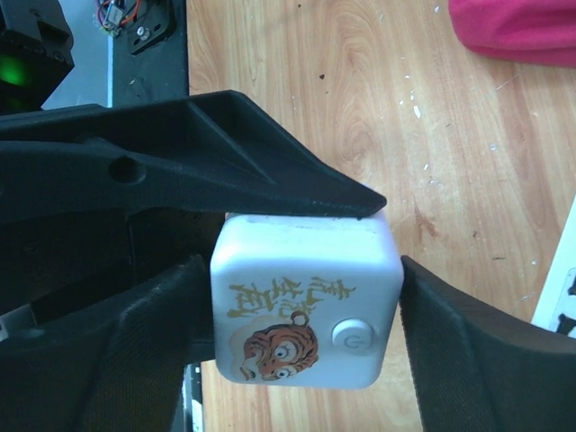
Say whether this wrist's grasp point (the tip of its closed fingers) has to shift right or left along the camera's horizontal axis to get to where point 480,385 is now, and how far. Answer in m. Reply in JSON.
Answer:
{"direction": "right", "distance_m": 0.031}

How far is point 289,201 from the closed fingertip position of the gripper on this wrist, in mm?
38

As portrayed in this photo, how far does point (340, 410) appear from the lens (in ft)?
0.82

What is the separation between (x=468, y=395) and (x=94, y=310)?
0.277 feet

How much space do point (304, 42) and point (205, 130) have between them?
20.6 centimetres

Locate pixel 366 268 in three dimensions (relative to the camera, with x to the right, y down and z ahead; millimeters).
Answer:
(22, 15, 107)

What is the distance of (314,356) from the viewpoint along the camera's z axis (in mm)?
122

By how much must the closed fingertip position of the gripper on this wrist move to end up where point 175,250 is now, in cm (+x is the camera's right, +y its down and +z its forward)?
(-5.4, -0.3, 2.5)

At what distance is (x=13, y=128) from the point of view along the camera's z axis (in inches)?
4.14

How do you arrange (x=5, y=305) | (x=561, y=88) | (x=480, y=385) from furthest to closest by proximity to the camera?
(x=561, y=88) > (x=5, y=305) > (x=480, y=385)

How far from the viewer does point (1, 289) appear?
0.12 meters

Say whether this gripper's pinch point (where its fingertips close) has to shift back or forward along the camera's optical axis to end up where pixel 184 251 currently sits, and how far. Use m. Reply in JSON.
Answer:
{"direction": "forward", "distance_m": 0.029}

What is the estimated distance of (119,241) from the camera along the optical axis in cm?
14.9

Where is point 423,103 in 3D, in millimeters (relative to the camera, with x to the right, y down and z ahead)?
(88, -73, 245)

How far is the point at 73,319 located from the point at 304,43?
27.8cm

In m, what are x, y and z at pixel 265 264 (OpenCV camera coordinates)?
(-0.006, 0.013, 0.107)

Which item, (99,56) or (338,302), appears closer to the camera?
(338,302)

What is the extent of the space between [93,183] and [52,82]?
14.1cm

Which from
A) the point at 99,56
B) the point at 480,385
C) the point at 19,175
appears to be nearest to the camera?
the point at 480,385

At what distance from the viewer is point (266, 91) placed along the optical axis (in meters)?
0.33

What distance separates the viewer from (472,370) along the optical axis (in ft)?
0.24

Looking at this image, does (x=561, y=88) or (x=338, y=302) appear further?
(x=561, y=88)

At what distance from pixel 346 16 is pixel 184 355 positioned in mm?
265

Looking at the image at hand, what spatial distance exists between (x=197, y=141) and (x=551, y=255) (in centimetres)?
18.5

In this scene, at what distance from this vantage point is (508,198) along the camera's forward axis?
209mm

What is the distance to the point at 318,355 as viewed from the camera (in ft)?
0.40

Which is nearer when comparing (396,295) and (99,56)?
(396,295)
